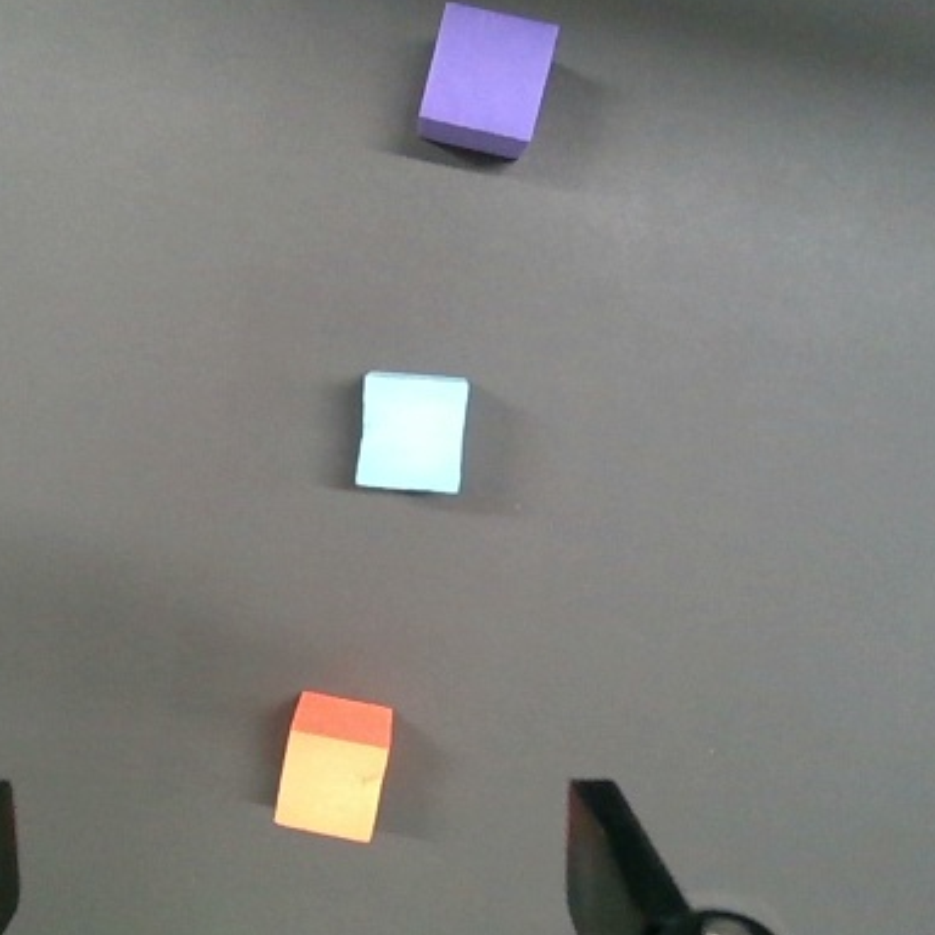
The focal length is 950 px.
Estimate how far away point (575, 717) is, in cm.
60.7
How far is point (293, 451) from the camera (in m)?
0.60
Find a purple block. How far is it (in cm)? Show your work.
Location: (493, 76)
Endpoints: (430, 67), (544, 96)
Span in pixels = √((544 - 430)² + (96 - 67)²) = 118 px
Physical span ≈ 6.2 cm
Depth = focal length × physical span / span in pixels = 950 × 6.2 / 118 = 49.9 cm
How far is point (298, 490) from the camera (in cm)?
60.0
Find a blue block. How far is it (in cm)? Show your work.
Location: (415, 432)
Endpoints: (406, 493), (416, 377)
Span in pixels = √((416 - 406)² + (493 - 377)²) = 116 px
Physical span ≈ 6.6 cm
Depth = focal length × physical span / span in pixels = 950 × 6.6 / 116 = 54.1 cm
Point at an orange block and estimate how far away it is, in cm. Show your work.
Location: (334, 765)
Endpoints: (321, 833), (348, 699)
Span in pixels = √((348 - 321)² + (833 - 699)²) = 137 px
Physical span ≈ 8.3 cm
Depth = focal length × physical span / span in pixels = 950 × 8.3 / 137 = 57.6 cm
